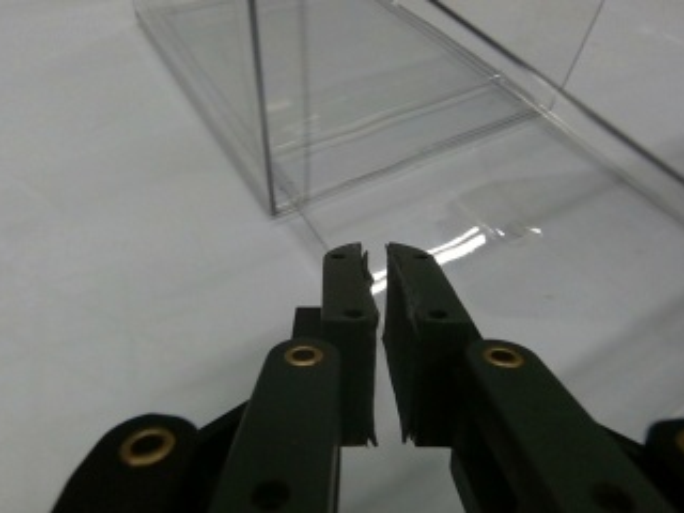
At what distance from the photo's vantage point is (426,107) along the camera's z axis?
235mm

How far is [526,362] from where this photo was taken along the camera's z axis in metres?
0.07

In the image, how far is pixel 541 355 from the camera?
15.1 cm

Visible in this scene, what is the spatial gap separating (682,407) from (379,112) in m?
0.17

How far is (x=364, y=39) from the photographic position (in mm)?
277

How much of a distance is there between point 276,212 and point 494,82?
150 mm

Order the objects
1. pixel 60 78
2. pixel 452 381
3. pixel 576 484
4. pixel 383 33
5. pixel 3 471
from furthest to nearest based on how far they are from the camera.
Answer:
pixel 383 33, pixel 60 78, pixel 3 471, pixel 452 381, pixel 576 484

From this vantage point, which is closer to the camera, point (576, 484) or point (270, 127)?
point (576, 484)

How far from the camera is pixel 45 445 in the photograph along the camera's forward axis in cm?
12.5

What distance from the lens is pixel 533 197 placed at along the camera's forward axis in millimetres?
198

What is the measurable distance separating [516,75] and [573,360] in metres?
0.17

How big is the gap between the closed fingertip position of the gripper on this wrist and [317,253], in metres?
0.06

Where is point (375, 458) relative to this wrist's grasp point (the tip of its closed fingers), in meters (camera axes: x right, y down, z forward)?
(0.003, 0.048, 0.015)

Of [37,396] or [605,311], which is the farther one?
[605,311]

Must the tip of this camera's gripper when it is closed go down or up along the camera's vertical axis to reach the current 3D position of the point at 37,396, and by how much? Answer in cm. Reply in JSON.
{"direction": "down", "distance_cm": 3.4}

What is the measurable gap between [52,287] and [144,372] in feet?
0.16

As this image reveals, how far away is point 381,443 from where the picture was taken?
0.431 ft

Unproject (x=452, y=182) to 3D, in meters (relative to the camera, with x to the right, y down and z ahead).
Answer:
(0.047, -0.032, 0.201)

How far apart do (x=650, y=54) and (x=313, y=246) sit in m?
0.25

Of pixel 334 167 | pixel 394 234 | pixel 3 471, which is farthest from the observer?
pixel 334 167

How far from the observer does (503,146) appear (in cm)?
21.9

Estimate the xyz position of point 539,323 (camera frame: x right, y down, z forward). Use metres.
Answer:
(0.067, 0.023, 0.159)

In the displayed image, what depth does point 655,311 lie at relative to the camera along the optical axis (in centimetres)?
16.5

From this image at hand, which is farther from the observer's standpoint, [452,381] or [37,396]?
[37,396]

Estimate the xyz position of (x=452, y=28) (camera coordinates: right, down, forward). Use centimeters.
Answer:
(6.9, -14.2, 29.1)

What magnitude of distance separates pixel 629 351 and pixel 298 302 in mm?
111

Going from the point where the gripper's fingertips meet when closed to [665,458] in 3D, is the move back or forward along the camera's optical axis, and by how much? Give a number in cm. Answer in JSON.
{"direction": "back", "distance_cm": 6.1}
